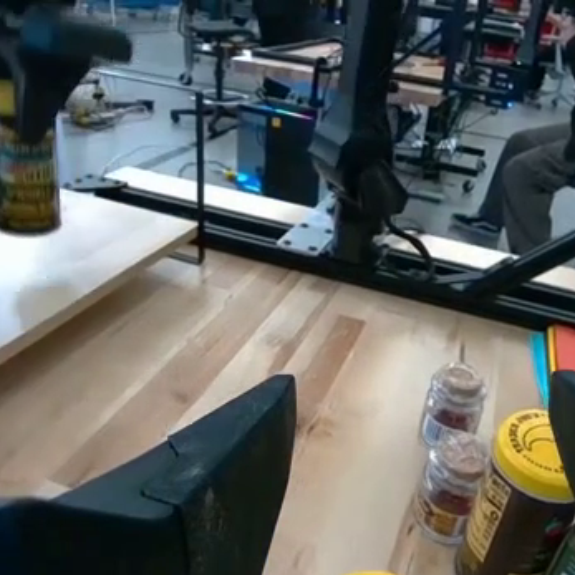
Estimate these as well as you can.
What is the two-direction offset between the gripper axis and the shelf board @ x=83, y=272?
254 mm left and 75 mm down
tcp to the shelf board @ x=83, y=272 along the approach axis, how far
338 mm
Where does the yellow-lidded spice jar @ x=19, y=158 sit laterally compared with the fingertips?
268 mm left
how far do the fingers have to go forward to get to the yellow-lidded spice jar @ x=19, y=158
306 mm
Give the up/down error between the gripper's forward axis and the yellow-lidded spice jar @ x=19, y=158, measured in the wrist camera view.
22 mm up
